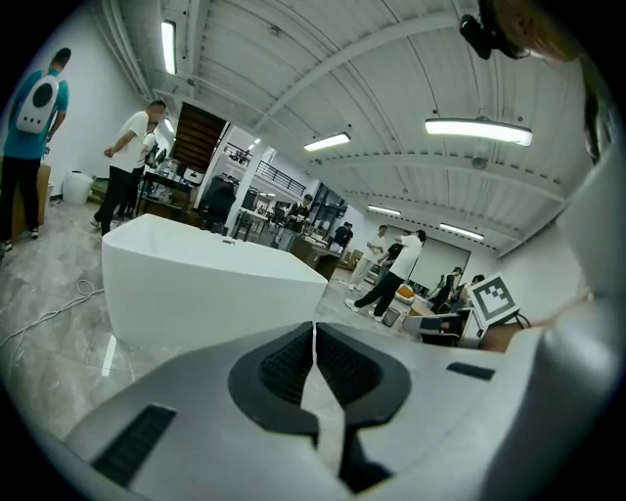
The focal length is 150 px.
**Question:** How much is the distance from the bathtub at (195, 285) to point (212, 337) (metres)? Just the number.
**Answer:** 0.39

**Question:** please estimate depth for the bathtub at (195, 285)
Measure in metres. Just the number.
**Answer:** 0.60

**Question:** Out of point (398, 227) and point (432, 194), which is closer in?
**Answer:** point (432, 194)

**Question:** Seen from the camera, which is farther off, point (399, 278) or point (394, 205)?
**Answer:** point (394, 205)

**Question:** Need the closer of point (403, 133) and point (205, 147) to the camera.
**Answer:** point (403, 133)

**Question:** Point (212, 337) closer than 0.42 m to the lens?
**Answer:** No

